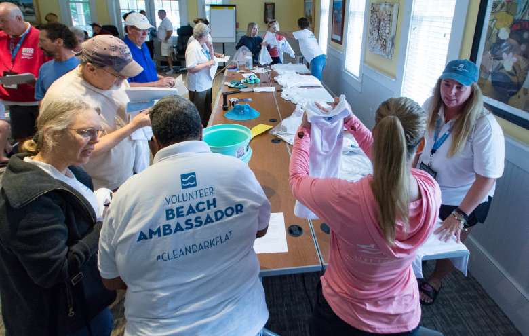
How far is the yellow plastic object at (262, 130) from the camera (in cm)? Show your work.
Opposite edges: (251, 137), (273, 126)
Physical size ≈ 19.9 cm
Apparent size = √((273 - 251)² + (137 - 126)²) = 25 px
Focal length ≈ 320 px
Distance from the camera = focal length × physical size / apparent size = 320 × 19.9 / 25 = 254.7 cm
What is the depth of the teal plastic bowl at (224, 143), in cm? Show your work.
Opposite edges: (203, 132), (250, 148)
Physical size ≈ 29.7 cm
Apparent size = √((250 - 203)² + (148 - 132)²) = 50 px
Distance from the camera = focal length × physical size / apparent size = 320 × 29.7 / 50 = 190.1 cm
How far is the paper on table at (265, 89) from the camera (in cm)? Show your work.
Opposite edges: (253, 89), (275, 89)
Physical size ≈ 26.7 cm
Apparent size = 275 - 253 = 22 px
Distance from the camera = focal length × physical size / apparent size = 320 × 26.7 / 22 = 388.4 cm
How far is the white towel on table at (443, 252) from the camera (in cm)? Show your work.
Opposite edges: (413, 260), (468, 260)
Physical size ≈ 23.7 cm
Apparent size = 468 - 413 = 55 px
Distance from the camera = focal length × physical size / apparent size = 320 × 23.7 / 55 = 137.9 cm
